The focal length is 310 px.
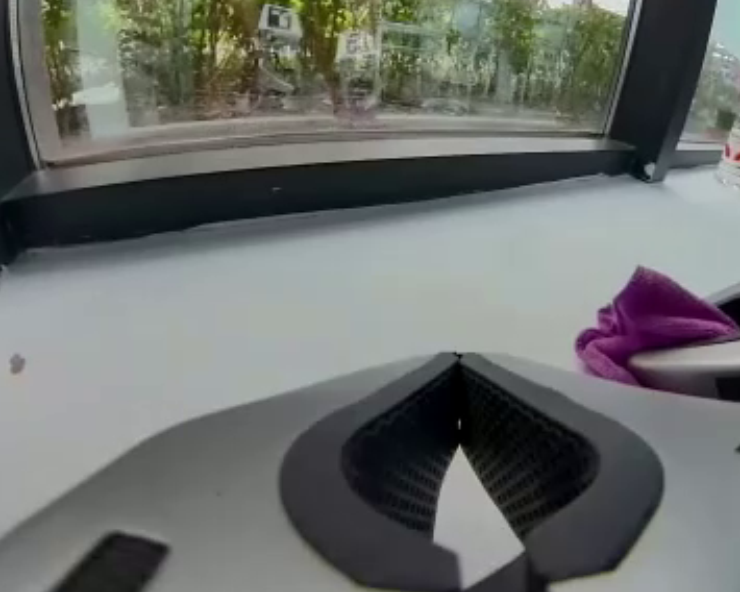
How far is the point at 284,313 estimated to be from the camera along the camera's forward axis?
22.9 cm

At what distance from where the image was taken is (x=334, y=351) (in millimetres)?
210

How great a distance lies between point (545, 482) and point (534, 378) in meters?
0.029

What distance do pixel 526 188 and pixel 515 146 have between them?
0.059 m

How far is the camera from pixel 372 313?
0.230m

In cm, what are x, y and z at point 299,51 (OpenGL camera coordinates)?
(-9.3, 25.5, -28.1)

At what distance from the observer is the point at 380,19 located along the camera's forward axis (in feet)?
0.886

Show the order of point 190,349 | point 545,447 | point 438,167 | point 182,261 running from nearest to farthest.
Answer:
1. point 545,447
2. point 190,349
3. point 182,261
4. point 438,167

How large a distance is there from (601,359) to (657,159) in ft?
1.615

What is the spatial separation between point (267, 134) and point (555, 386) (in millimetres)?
360

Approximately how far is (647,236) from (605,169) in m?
0.189

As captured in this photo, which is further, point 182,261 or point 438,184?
point 438,184

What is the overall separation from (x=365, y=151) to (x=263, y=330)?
0.199 metres

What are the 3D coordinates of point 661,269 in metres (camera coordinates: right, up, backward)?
(0.300, 0.007, -0.244)

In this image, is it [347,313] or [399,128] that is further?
[399,128]

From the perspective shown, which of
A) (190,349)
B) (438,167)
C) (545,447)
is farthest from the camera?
(438,167)

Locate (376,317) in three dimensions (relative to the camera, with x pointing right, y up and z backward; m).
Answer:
(0.004, -0.015, -0.228)

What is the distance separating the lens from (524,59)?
1.079 feet

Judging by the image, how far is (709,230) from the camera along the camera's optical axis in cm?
29.0

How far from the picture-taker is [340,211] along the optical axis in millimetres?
316

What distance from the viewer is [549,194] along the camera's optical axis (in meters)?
0.355

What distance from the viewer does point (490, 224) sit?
1.009ft
